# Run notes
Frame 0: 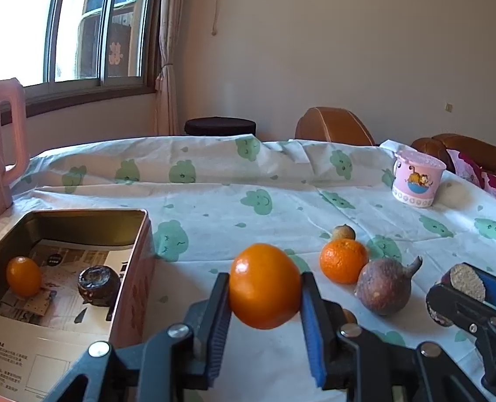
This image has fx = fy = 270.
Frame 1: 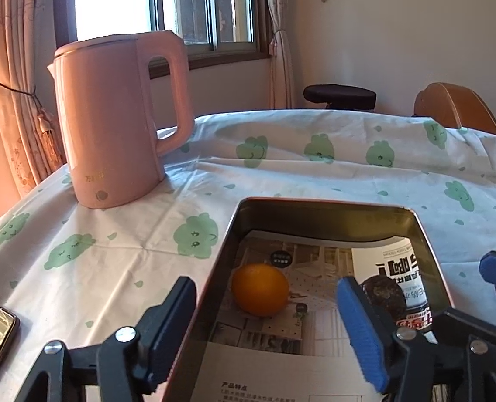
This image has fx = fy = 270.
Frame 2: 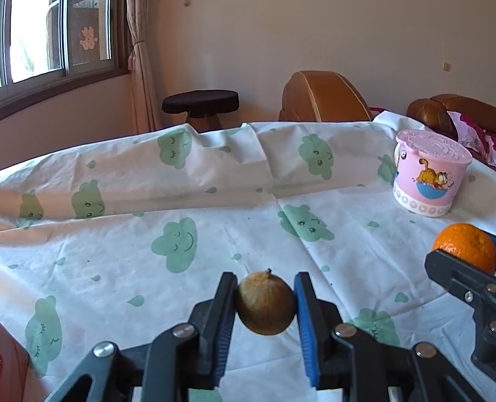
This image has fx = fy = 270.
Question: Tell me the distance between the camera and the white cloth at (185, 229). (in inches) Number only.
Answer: 10.0

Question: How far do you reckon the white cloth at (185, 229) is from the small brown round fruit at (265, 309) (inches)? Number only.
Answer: 6.7

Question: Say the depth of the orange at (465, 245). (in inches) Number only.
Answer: 4.2

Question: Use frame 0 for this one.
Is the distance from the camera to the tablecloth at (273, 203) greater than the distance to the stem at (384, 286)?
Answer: yes

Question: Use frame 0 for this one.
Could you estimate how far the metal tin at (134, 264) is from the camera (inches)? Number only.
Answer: 6.8

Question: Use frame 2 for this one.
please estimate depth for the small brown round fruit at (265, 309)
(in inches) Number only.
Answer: 3.9

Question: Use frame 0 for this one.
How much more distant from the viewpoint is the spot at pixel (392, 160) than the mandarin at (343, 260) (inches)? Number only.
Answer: 11.6

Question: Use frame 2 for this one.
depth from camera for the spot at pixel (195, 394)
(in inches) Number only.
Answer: 4.8

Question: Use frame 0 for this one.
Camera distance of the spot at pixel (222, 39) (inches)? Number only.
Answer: 87.5

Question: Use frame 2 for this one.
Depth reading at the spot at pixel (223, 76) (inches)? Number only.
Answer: 86.8

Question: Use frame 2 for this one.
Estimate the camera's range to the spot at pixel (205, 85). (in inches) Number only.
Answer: 88.6

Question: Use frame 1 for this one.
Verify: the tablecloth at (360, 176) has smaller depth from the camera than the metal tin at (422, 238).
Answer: no

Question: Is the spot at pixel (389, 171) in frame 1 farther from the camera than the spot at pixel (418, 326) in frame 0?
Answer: yes

